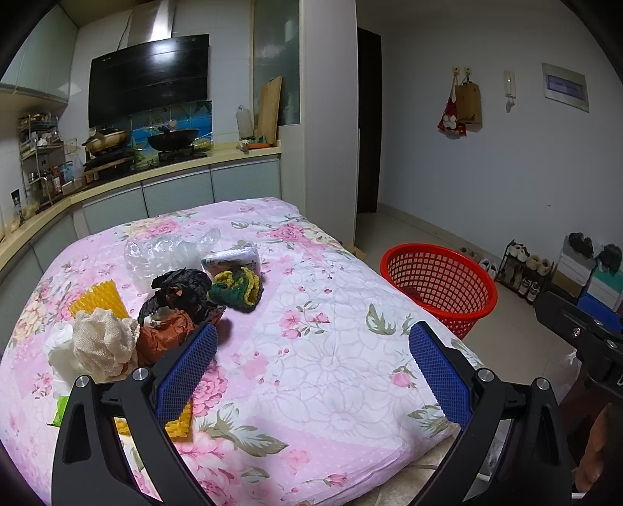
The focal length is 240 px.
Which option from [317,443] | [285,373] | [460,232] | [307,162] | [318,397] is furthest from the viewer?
[460,232]

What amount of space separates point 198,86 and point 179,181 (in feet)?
2.46

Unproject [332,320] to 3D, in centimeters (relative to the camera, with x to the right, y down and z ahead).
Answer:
(2.2, 6.4, 24.1)

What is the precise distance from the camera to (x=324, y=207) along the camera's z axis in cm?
119.0

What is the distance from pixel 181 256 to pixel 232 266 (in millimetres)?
66

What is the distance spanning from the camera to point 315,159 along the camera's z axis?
1043 millimetres

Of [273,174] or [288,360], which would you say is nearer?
[288,360]

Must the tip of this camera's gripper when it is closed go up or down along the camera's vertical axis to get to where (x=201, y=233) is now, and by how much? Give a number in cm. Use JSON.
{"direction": "up", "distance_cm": 8.4}

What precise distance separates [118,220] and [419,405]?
4.329 ft

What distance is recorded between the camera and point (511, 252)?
1.23 metres

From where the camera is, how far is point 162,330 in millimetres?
167

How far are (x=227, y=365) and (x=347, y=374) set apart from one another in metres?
0.11

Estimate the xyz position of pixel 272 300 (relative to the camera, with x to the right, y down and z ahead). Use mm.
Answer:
(-45, 49, 274)

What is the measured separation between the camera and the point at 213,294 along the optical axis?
0.27 metres

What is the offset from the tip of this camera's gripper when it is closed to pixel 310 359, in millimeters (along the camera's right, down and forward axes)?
(-1, 54, 69)

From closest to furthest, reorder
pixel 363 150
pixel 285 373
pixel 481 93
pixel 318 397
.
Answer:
pixel 318 397, pixel 285 373, pixel 481 93, pixel 363 150

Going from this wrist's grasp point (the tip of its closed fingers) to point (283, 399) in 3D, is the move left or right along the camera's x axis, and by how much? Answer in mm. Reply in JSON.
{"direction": "left", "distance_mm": 22}

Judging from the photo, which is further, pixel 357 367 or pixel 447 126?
pixel 447 126

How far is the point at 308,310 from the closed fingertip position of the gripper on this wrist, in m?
0.12

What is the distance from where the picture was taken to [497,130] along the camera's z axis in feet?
3.89

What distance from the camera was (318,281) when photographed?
0.30 meters

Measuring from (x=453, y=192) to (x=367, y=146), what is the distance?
3.182 ft

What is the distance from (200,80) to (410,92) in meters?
1.78

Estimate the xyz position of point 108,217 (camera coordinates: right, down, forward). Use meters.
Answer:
(-1.004, -0.205, 0.861)

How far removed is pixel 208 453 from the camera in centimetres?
11.7

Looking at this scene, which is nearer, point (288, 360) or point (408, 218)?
point (288, 360)

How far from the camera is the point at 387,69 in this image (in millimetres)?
1766
